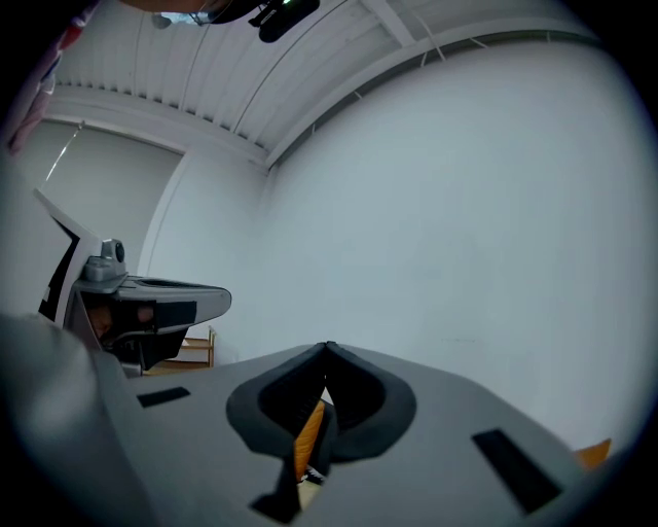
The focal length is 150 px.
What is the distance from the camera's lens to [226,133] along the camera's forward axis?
3.843ft

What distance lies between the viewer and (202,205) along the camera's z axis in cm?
107.8

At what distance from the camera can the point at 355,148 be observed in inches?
28.61

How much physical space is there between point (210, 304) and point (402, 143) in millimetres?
798

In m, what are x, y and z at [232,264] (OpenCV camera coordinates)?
(-0.845, 0.007, 1.225)

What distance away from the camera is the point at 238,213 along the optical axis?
1298mm

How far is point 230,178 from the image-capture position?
126.2 centimetres

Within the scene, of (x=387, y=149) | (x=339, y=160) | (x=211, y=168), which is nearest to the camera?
(x=387, y=149)

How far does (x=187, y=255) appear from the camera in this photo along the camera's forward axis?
3.224 ft

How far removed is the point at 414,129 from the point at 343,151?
0.417m

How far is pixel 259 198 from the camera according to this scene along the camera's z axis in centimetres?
145.9

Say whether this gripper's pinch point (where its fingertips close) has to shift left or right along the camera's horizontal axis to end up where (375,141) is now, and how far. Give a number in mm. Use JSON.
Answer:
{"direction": "right", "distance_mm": 232}

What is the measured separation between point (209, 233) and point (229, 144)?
972mm

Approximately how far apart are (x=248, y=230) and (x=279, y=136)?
1061 millimetres

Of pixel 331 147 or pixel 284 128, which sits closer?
pixel 331 147

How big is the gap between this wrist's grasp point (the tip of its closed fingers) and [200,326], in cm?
139.4

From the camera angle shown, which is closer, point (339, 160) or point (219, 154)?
point (339, 160)

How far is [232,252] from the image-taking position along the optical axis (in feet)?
4.056

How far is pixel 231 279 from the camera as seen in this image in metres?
1.203

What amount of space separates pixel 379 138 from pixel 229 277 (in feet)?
4.728

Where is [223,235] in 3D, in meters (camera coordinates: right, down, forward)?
(-0.932, -0.246, 1.197)

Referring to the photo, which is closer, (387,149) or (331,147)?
(387,149)

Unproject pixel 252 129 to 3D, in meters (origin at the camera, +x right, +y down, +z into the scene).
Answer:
(-0.820, -1.417, 1.239)

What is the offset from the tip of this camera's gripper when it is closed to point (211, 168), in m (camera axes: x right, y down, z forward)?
(-1.121, -0.956, 1.022)

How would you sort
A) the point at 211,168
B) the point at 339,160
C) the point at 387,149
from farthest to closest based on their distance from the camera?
the point at 211,168
the point at 339,160
the point at 387,149

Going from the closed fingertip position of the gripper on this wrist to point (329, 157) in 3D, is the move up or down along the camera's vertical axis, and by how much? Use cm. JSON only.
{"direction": "up", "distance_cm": 71.8}

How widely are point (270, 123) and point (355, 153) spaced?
1.201 m
